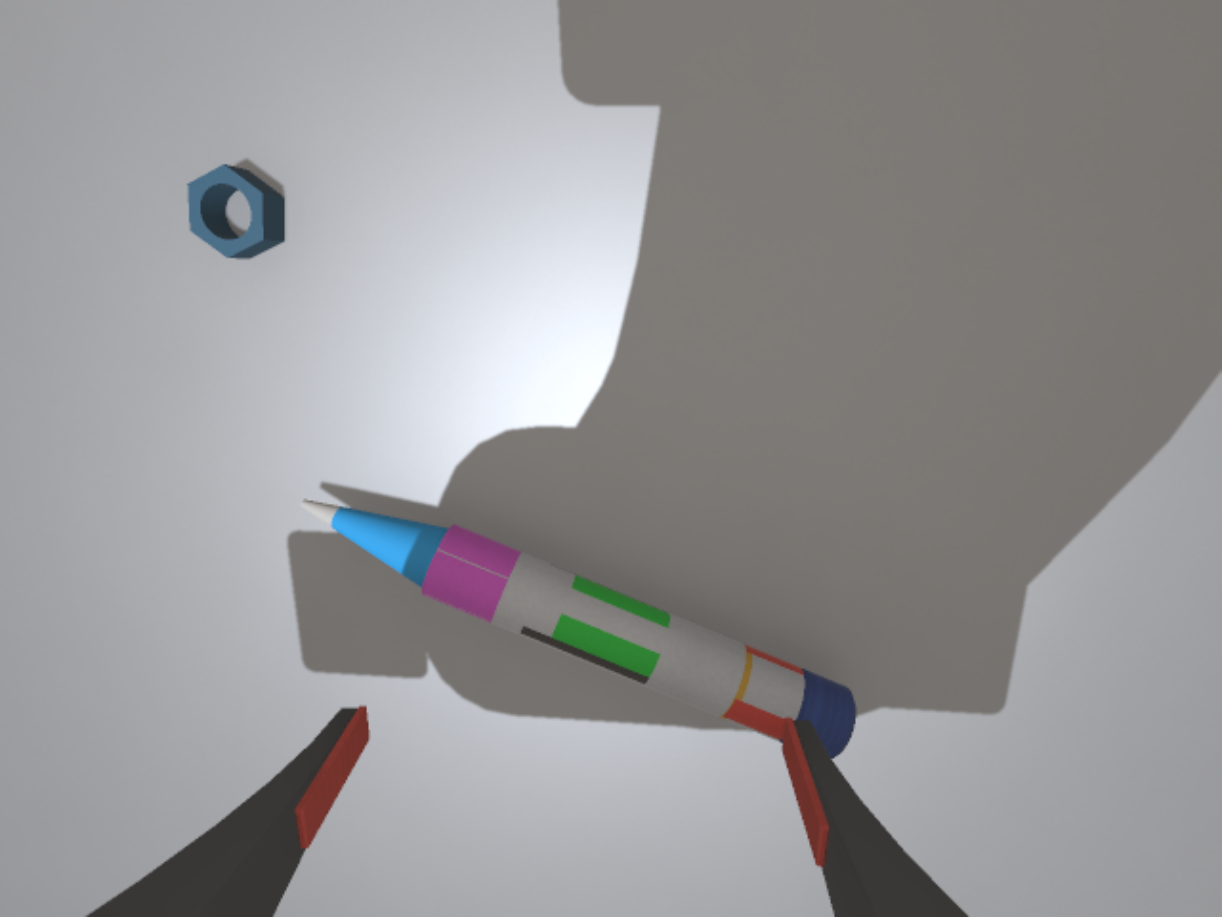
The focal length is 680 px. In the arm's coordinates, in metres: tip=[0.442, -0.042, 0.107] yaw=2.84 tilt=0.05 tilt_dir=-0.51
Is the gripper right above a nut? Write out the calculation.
Nut: pixel (214, 214)
Spot straight below the gripper: (586, 671)
Error right in the picture ≈ -0.064 m
Error up in the picture ≈ 0.087 m
Picture right, in the arm's axes = (cos(yaw), sin(yaw)) = (cos(2.84), sin(2.84)) = (-0.955, 0.297)
Picture up, in the arm's axes = (-sin(yaw), cos(yaw)) = (-0.297, -0.955)
Move = error right × picture right + error up × picture up = -0.064 × (-0.955, 0.297) + 0.087 × (-0.297, -0.955) = (0.035, -0.102) m
Target = tip + move = (0.442, -0.042) + (0.035, -0.102) = (0.477, -0.144) m
Distance to move = √(0.035² + (-0.102)²) = 0.108 m
Lined up (within 0.02 m)? 0.108 ≥ 0.02, so no
